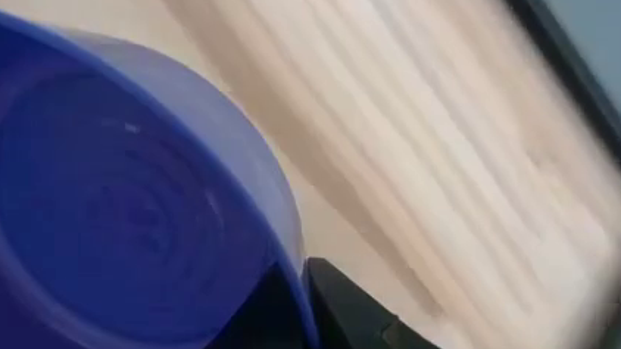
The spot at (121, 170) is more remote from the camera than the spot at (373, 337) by 55 mm.
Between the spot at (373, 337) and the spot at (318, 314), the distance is 17 mm.
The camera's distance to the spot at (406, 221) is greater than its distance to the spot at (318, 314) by 262 mm.
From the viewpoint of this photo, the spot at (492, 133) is 405 mm away.
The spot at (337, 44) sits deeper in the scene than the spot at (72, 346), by 221 mm.
